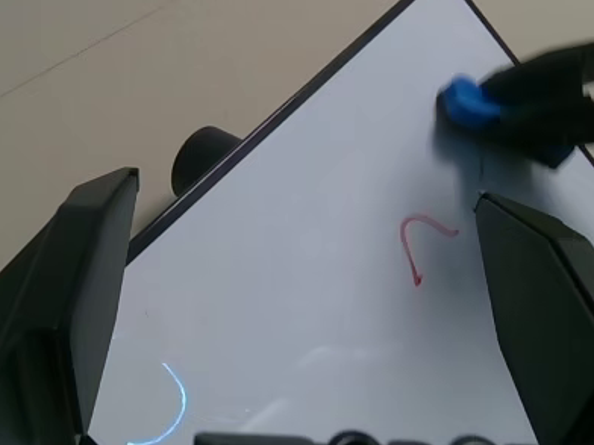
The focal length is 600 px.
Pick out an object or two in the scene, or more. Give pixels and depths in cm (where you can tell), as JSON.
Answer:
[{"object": "eraser", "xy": [462, 100], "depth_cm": 26.8}, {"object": "board", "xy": [335, 306]}]

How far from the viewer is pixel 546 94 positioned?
0.888ft

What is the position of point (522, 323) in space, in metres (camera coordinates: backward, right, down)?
(-0.107, 0.038, 0.017)

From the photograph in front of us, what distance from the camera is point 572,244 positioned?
0.325ft

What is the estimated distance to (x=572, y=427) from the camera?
3.58 inches

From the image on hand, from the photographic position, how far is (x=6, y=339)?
7.0cm

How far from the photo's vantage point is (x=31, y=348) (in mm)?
73

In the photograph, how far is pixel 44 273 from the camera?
8.0 centimetres

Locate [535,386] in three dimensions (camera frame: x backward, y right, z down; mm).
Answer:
(-101, 38, 26)

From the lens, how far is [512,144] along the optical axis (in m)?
0.282

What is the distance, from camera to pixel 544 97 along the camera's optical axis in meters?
0.271

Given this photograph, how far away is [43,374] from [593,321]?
0.243 ft
